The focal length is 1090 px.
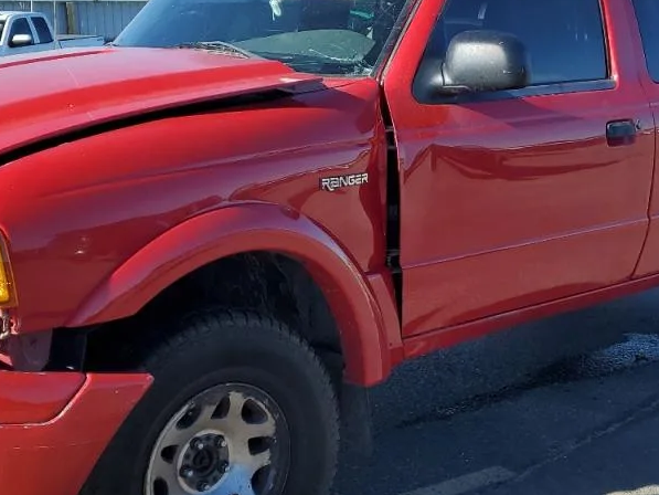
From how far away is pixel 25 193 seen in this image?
8.27ft

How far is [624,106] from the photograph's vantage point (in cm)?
409

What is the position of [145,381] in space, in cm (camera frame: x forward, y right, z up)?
(264, -45, -32)

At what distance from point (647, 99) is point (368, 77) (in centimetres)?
138

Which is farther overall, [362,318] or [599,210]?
[599,210]

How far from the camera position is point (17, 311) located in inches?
98.6

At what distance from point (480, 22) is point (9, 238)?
196 cm

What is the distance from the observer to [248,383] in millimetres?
2952

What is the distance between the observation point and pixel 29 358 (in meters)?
2.61

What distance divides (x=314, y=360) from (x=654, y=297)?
428cm

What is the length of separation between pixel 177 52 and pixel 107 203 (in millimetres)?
1128

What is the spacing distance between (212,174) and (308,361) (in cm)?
62

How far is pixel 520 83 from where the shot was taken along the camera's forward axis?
3330 mm

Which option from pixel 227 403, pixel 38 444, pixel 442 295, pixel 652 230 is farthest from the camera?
pixel 652 230

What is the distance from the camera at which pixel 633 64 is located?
13.8ft

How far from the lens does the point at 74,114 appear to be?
9.26 feet

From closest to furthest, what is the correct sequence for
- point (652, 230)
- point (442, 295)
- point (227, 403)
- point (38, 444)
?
point (38, 444) → point (227, 403) → point (442, 295) → point (652, 230)

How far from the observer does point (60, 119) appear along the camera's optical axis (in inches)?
109

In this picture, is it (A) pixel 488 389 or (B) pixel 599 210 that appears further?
(A) pixel 488 389

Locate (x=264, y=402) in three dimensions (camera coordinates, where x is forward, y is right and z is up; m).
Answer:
(3.02, -0.18, -0.43)

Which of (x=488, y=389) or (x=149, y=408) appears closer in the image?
(x=149, y=408)

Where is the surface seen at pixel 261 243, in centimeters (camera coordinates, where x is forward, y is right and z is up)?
(289, -18, 1)

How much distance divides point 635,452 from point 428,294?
137 cm
